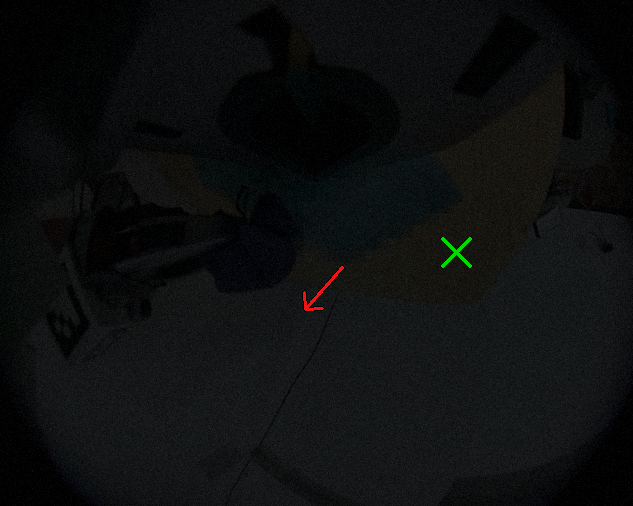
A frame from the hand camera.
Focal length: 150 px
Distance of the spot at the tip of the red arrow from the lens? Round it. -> 57 cm
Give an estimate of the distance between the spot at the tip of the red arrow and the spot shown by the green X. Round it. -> 53 cm
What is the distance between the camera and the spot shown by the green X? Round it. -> 15 cm
